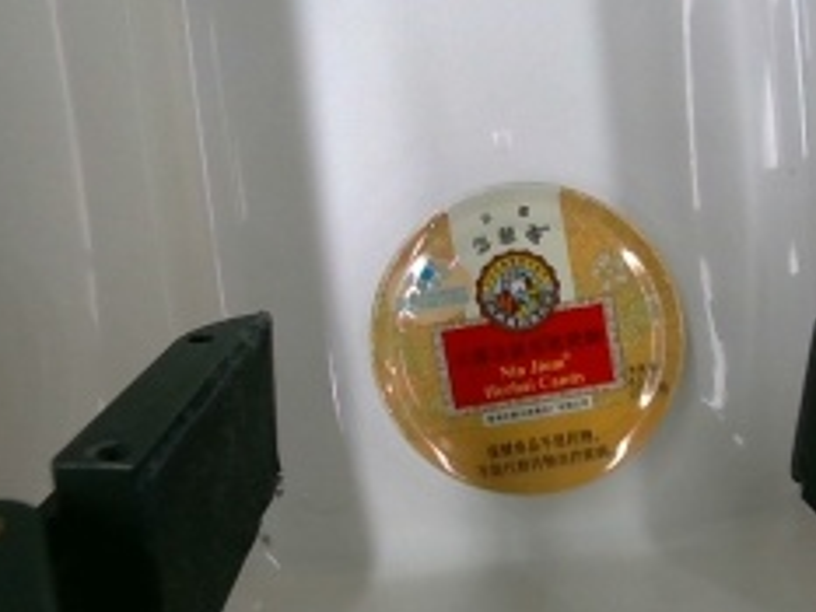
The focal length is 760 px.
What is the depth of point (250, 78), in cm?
19.3
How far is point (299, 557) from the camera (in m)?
0.204
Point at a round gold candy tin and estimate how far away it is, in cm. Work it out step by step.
Location: (527, 326)
Opposite edges: (372, 339), (681, 339)
Span in pixels = 681 − 372 = 309 px
Physical span ≈ 7.1 cm
Distance = focal length × physical span / span in pixels = 760 × 7.1 / 309 = 17.5 cm
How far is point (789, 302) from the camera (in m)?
0.195
